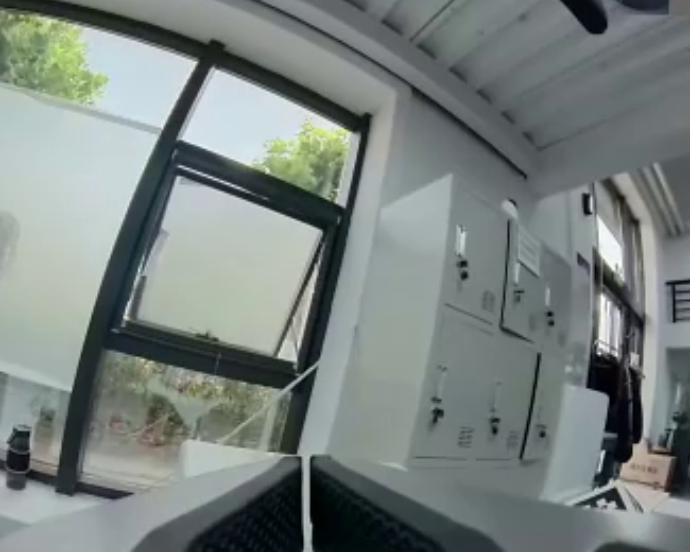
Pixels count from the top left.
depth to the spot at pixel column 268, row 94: 167 centimeters
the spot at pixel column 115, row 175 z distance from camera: 120 centimeters
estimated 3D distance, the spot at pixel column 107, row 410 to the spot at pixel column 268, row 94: 181 centimeters
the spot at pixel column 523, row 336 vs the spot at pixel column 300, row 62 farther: The spot at pixel column 300, row 62
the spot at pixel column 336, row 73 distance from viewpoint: 160 centimeters
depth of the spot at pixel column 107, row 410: 106 centimeters
